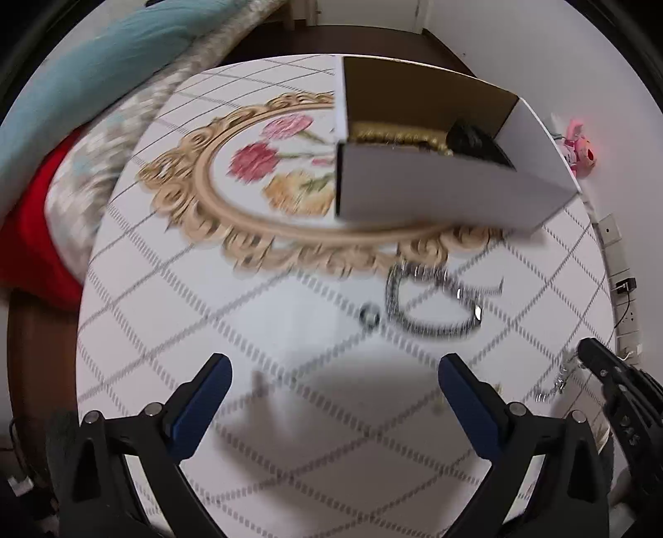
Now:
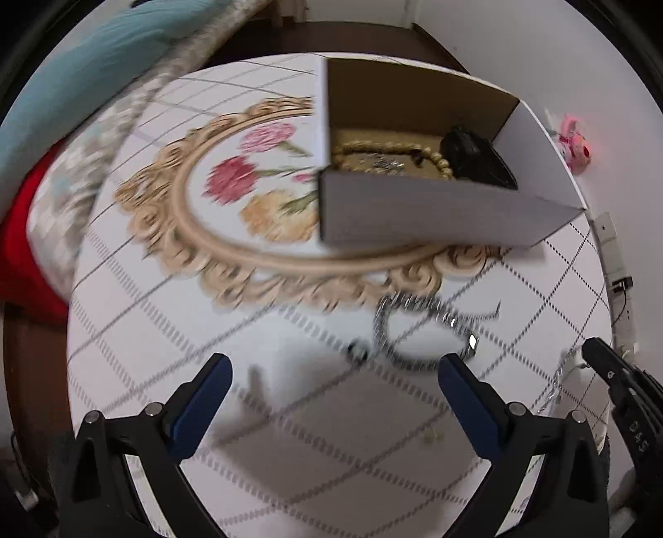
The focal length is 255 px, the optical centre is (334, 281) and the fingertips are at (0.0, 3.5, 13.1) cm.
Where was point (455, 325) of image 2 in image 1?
[461, 296]
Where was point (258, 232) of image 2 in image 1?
[279, 207]
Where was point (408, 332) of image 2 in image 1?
[417, 300]
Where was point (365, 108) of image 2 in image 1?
[378, 103]
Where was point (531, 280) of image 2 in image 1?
[532, 261]
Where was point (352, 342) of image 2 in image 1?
[364, 307]
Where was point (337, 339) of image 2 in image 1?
[351, 303]
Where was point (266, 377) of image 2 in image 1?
[280, 339]
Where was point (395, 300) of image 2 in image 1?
[405, 269]
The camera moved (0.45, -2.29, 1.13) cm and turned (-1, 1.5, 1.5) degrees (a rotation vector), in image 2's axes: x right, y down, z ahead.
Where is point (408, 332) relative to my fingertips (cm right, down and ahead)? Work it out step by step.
Match in image 1: (417, 300)
Lens distortion: small
With the camera's turn undone = (417, 300) rotated by (1, -1.5, -1.5) degrees = (410, 293)
Disparity in y = 293 - 332 = -39 px
Pixels from centre = 293 - 281 = 12 px
Depth = (focal length × move down - pixels from centre × move ahead) / disparity = (255 × (-2.29) - 12 × 1.13) / (-39) = (-583.95 - 13.56) / (-39) = -597.51 / (-39) = 15.3 cm
Right of the camera ≈ 4.7 cm
Down from the camera ≈ 3.2 cm
Offset = (right, down, depth) - fingertips = (4.7, 3.2, 15.3) - (0.0, 3.5, 13.1) = (4.7, -0.3, 2.2) cm
Between the fingers? no
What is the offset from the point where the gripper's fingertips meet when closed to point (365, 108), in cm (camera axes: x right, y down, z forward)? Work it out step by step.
Match in image 1: (378, 103)
Lens distortion: too large to triangulate
Estimated depth ≈ 16.9 cm
Right of the camera ≈ 2.5 cm
Down from the camera ≈ -13.9 cm
Offset = (right, down, depth) - fingertips = (2.5, -13.9, 16.9) - (0.0, 3.5, 13.1) = (2.5, -17.4, 3.8) cm
Between the fingers? no
